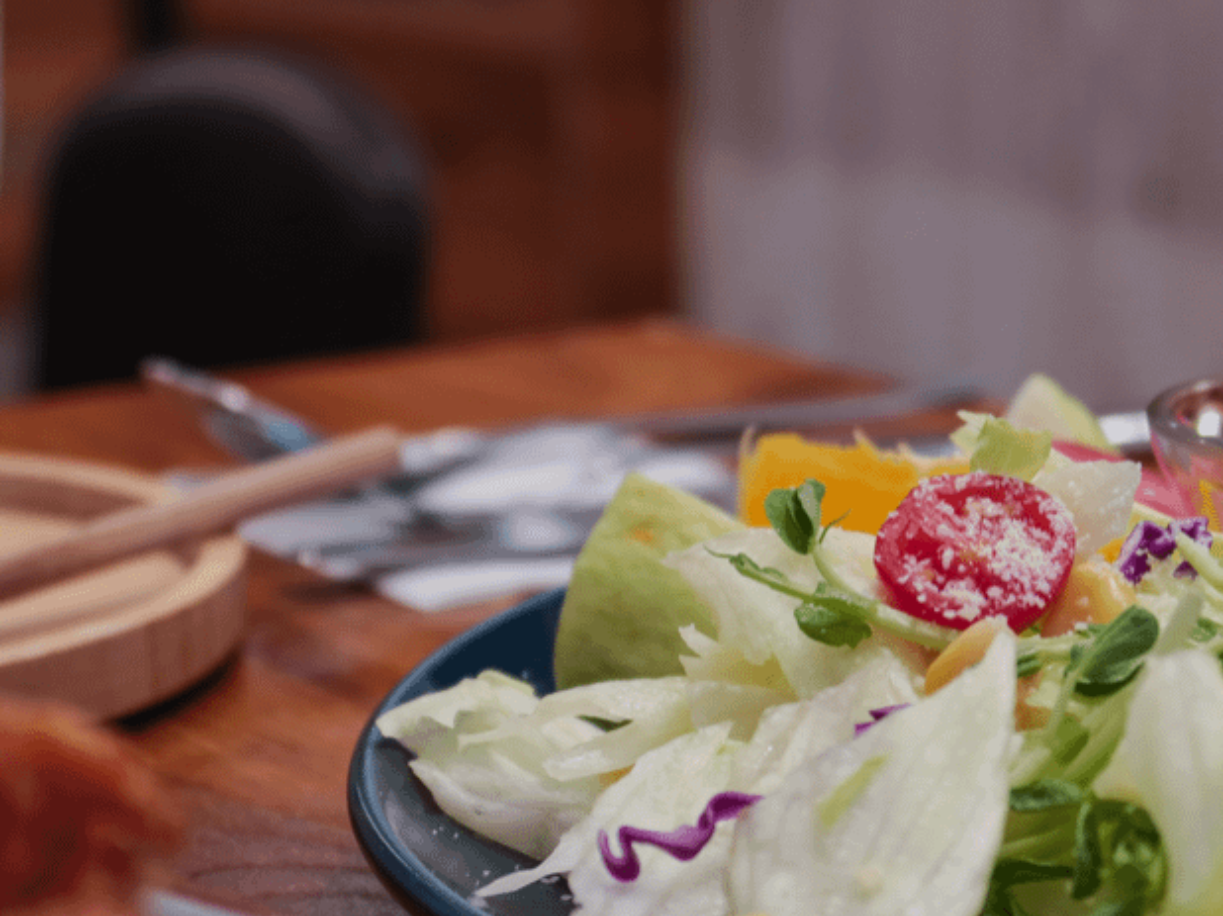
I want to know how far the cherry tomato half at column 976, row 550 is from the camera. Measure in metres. The cherry tomato half at column 976, row 550 sits about 0.338 metres away.
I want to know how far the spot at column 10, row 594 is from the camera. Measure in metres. The spot at column 10, row 594 sits about 0.429 metres away.
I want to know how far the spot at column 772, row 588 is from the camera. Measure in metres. The spot at column 772, row 588 sits about 0.344 metres away.
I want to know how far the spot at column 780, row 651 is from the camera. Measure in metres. The spot at column 780, row 651 sits about 0.343 metres away.
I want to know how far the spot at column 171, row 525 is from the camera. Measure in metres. The spot at column 171, row 525 sits about 0.442 metres away.
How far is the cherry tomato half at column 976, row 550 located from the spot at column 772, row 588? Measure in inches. Roughly 1.1 inches in a straight line.
